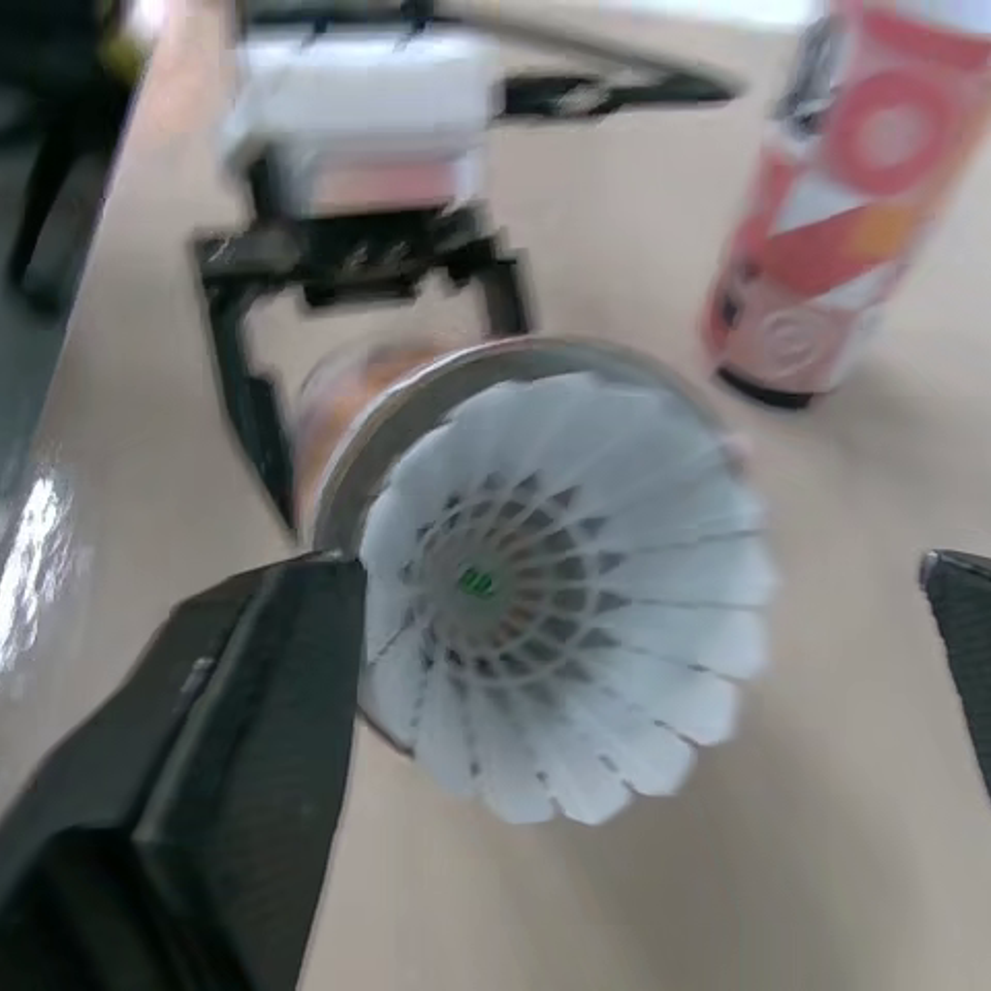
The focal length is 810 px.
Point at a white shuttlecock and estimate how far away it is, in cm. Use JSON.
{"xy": [562, 552], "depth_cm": 15.7}
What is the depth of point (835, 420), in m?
0.326
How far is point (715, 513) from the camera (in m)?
0.150
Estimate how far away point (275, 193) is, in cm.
16.9
